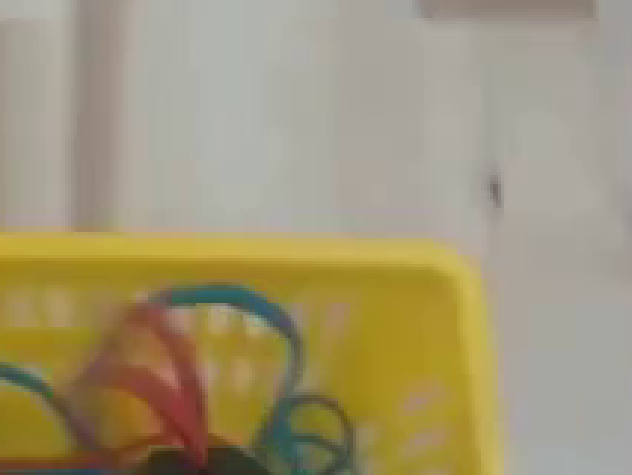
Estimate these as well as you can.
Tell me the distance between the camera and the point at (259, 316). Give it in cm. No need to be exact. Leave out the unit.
17

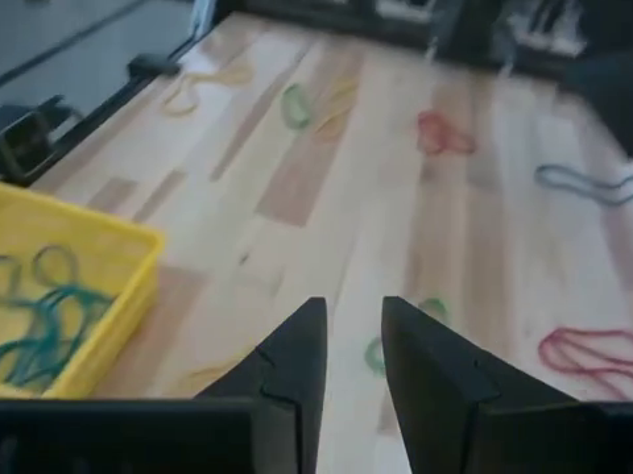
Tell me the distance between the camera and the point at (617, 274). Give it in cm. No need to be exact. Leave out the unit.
36

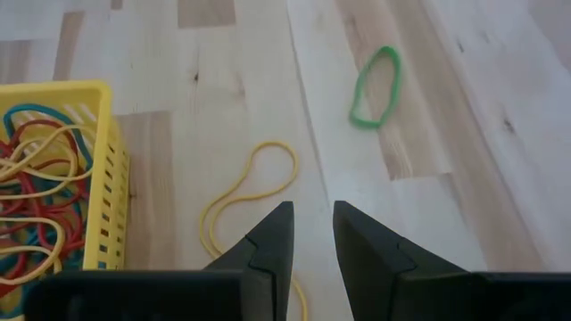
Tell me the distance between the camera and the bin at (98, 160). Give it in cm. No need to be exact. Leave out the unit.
12

